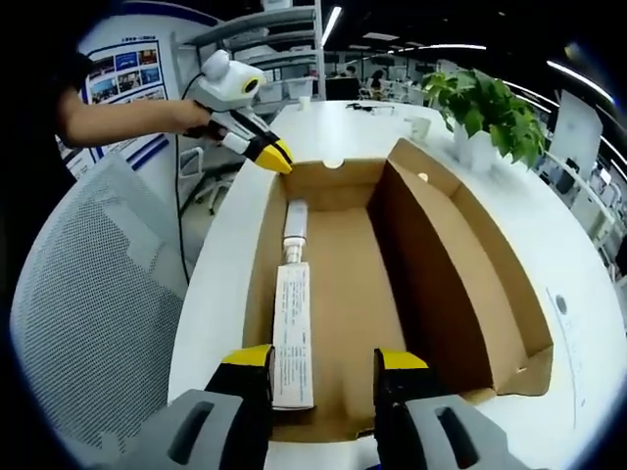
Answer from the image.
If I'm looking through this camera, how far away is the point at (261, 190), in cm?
39 centimetres
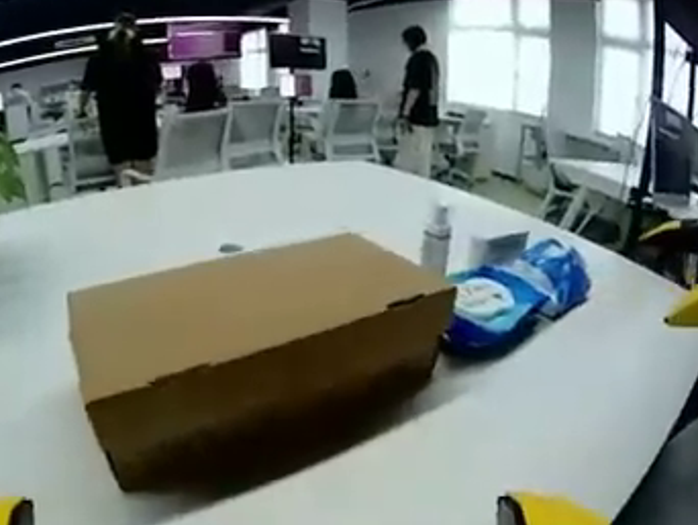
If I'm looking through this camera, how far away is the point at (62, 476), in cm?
23 centimetres
